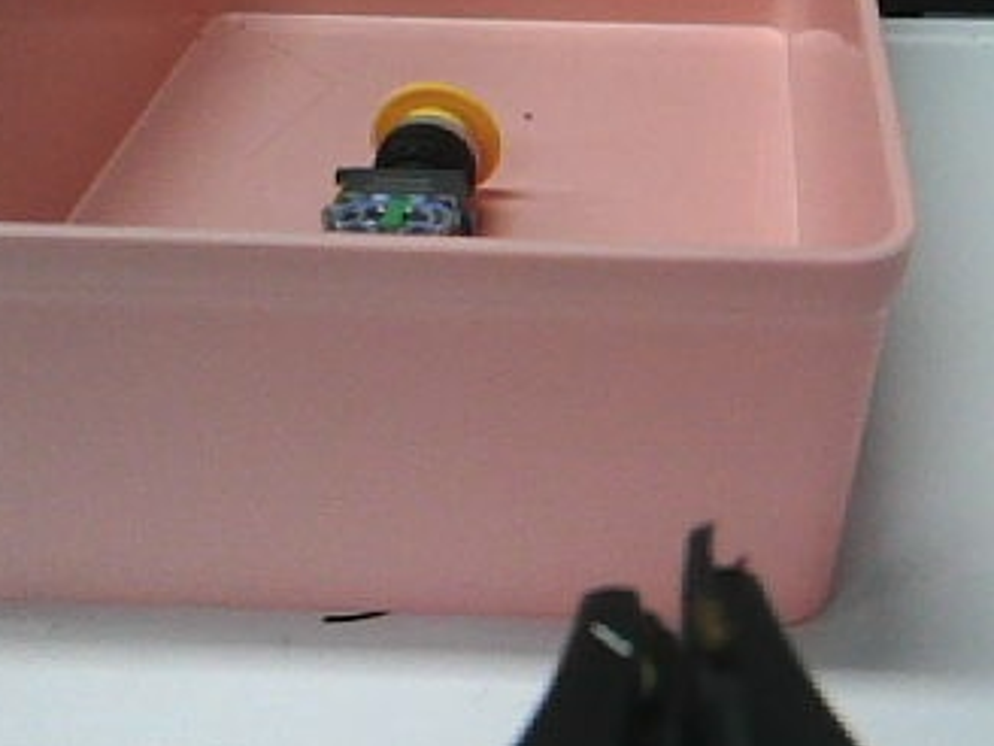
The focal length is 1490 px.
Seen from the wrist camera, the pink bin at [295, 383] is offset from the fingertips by seven centimetres left.
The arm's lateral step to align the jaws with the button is seven centimetres left.
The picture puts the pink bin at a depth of twenty-eight centimetres.
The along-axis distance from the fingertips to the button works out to thirty centimetres.
